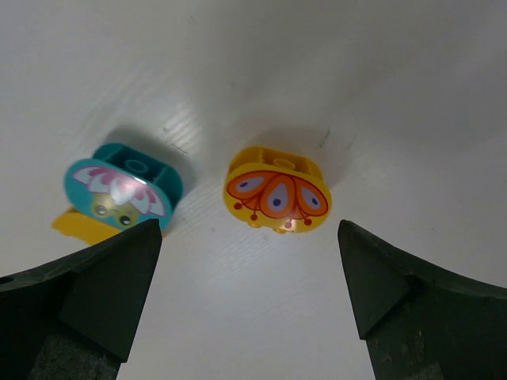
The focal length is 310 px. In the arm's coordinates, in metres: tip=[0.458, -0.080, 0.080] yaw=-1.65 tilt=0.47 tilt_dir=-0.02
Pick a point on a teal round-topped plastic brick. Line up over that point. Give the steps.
Teal round-topped plastic brick: at (122, 188)
Going straight down, the gripper lands at: (252, 199)
Error right in the image ≈ -0.074 m
Error up in the image ≈ 0.008 m
Image right, in the arm's axes = (cos(yaw), sin(yaw)) = (cos(-1.65), sin(-1.65)) = (-0.079, -0.997)
Image up, in the arm's axes = (-sin(yaw), cos(yaw)) = (0.997, -0.079)
Move = error right × image right + error up × image up = -0.074 × (-0.079, -0.997) + 0.008 × (0.997, -0.079) = (0.014, 0.073) m
New position = tip + move = (0.458, -0.080) + (0.014, 0.073) = (0.472, -0.007) m
Distance to move = √(0.014² + 0.073²) = 0.074 m
Lined up already (within 0.02 m)? 0.074 ≥ 0.02, so no
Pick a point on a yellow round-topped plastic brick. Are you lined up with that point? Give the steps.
Yellow round-topped plastic brick: at (275, 189)
Going straight down, the gripper lands at: (252, 199)
Error right in the image ≈ 0.012 m
Error up in the image ≈ 0.007 m
Image right, in the arm's axes = (cos(yaw), sin(yaw)) = (cos(-1.65), sin(-1.65)) = (-0.079, -0.997)
Image up, in the arm's axes = (-sin(yaw), cos(yaw)) = (0.997, -0.079)
Move = error right × image right + error up × image up = 0.012 × (-0.079, -0.997) + 0.007 × (0.997, -0.079) = (0.006, -0.013) m
New position = tip + move = (0.458, -0.080) + (0.006, -0.013) = (0.464, -0.093) m
Distance to move = √(0.006² + (-0.013)²) = 0.014 m
Lined up (within 0.02 m)? 0.014 < 0.02, so yes
